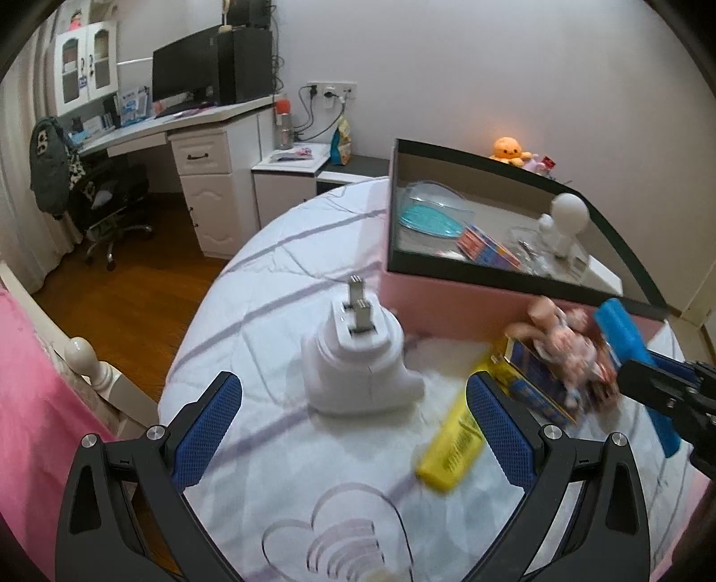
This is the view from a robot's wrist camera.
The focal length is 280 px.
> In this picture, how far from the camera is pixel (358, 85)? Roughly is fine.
It's about 105 cm away.
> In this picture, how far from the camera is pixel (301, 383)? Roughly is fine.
It's about 14 cm away.
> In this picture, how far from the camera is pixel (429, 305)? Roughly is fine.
It's about 15 cm away.
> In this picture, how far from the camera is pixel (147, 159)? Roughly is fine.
It's about 151 cm away.
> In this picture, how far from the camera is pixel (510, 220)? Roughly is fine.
It's about 28 cm away.
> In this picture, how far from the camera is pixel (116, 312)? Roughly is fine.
It's about 100 cm away.
